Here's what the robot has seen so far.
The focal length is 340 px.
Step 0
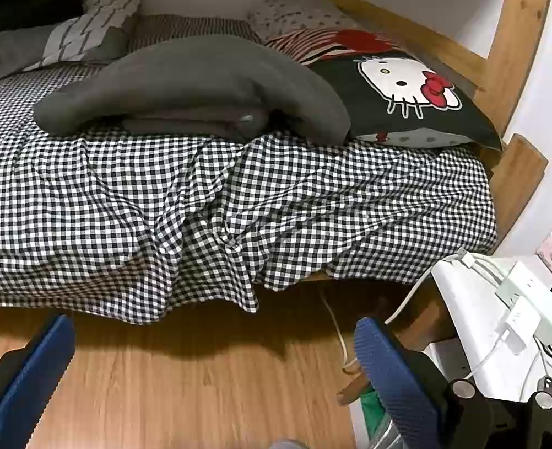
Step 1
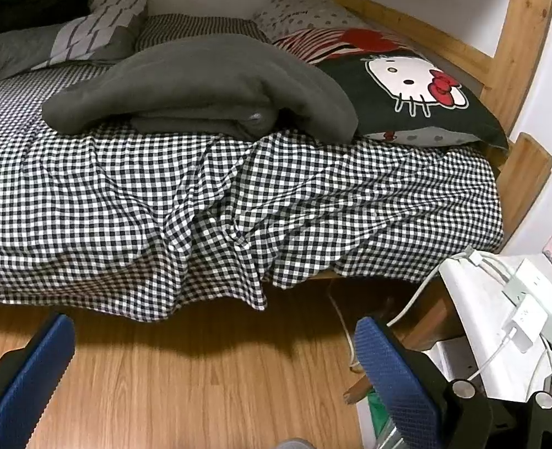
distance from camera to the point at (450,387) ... 8.1 cm
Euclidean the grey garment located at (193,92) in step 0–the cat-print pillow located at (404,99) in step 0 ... 41.5 cm
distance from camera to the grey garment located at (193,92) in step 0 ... 48.8 cm
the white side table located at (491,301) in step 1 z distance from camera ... 40.3 cm
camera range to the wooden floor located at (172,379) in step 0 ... 74.1 cm
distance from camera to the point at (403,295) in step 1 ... 104.5 cm
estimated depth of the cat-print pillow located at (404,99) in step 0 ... 62.1 cm
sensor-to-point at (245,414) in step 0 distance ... 72.0 cm
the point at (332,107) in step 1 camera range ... 54.1 cm
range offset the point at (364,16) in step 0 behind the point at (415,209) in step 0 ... 58.6 cm
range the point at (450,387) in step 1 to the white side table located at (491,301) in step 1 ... 41.8 cm
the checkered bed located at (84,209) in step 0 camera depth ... 47.8 cm
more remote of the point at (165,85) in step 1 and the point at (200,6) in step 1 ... The point at (200,6) in step 1
